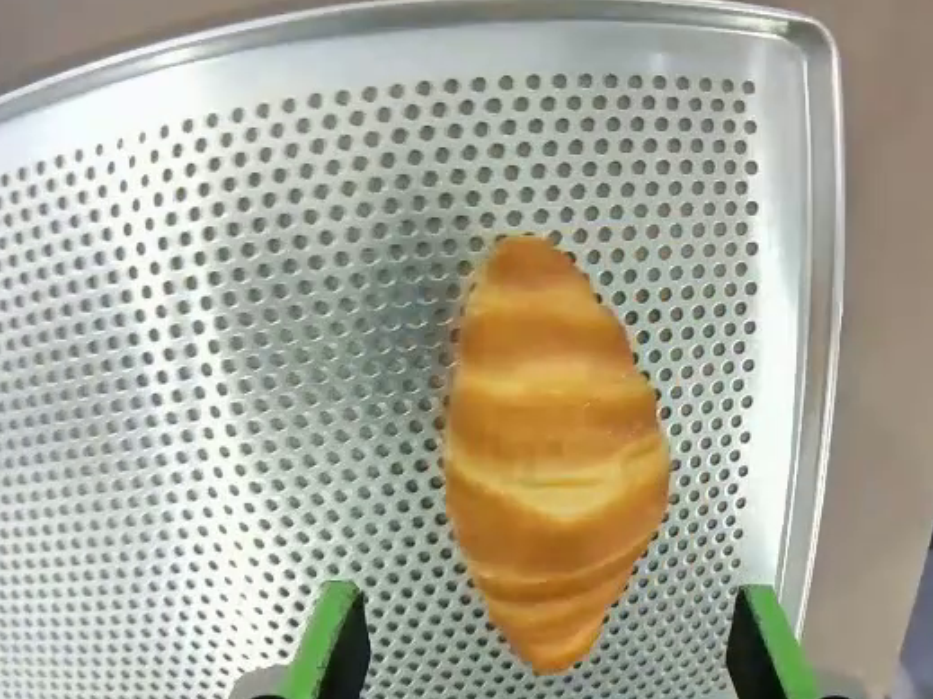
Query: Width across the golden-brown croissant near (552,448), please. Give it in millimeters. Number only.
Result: 65
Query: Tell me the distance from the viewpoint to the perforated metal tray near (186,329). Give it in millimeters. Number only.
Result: 182
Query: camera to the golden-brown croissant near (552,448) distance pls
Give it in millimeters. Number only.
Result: 169
